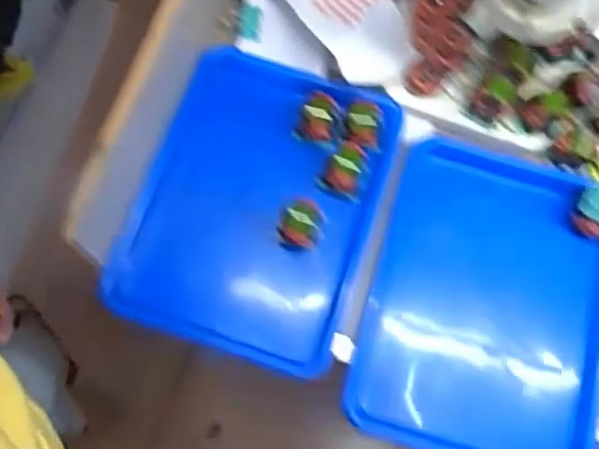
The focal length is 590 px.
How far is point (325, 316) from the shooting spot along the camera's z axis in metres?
0.629

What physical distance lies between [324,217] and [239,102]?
6.80 inches

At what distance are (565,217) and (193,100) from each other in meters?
0.454

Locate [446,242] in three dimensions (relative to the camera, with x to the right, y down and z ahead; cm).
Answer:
(18.7, 2.3, 75.6)

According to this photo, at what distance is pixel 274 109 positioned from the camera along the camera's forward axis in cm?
70.0

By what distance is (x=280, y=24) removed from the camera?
734mm

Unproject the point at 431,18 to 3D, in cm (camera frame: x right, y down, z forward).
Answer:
(14.5, -22.6, 65.3)

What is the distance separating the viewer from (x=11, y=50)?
4.759 ft

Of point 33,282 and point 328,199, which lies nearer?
point 328,199

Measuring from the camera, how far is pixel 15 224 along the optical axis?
4.649 ft

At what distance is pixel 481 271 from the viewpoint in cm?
74.9

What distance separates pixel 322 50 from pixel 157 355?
0.914m

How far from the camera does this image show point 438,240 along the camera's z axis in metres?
0.759

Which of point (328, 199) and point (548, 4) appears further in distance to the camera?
point (328, 199)

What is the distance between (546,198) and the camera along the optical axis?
683mm

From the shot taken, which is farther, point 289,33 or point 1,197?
point 1,197

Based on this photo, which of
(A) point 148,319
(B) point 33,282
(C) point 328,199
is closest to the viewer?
(A) point 148,319

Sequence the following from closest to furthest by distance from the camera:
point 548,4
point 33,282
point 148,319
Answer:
point 548,4 < point 148,319 < point 33,282

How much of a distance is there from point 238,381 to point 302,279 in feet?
2.671

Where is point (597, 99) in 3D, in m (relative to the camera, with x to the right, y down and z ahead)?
(0.340, -0.143, 0.678)

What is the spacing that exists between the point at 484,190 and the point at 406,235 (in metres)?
0.115

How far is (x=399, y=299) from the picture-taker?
0.789 metres

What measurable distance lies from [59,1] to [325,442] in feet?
4.099
